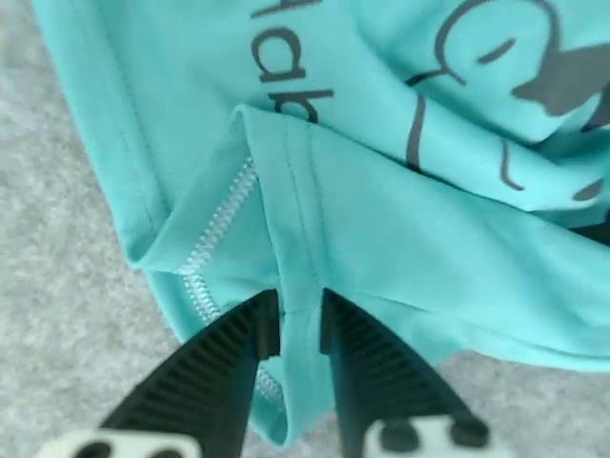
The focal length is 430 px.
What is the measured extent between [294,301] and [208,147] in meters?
0.06

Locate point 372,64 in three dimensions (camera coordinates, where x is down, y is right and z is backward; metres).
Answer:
(-0.043, 0.018, -0.113)

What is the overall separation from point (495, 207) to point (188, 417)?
0.340ft

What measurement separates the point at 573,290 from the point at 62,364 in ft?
0.60

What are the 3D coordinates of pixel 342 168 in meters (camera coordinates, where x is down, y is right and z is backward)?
(-0.019, 0.012, -0.131)

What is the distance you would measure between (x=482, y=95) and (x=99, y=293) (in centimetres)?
14.3

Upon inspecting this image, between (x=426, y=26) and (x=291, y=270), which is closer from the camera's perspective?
(x=426, y=26)

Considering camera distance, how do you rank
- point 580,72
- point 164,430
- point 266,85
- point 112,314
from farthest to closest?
1. point 112,314
2. point 266,85
3. point 580,72
4. point 164,430

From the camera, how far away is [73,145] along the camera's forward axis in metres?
0.14

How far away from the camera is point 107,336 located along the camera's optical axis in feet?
0.54

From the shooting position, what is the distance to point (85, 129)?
0.441ft

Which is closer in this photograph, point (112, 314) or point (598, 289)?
point (598, 289)

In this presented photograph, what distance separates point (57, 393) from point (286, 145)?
0.455ft

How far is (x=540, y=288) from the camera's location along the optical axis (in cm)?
13.2

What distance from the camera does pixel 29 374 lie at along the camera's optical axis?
6.74 inches

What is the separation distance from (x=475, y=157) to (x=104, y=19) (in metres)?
0.11

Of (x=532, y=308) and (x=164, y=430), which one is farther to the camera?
(x=532, y=308)

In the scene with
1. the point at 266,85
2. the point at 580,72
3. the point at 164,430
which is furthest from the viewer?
the point at 266,85

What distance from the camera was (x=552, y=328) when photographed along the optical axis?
0.430 feet

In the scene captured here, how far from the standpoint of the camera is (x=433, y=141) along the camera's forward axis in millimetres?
120

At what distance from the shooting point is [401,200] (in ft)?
0.43

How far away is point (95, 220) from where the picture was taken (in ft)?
0.49

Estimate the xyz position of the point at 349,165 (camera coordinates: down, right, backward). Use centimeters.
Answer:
(-2.0, 1.4, -13.0)
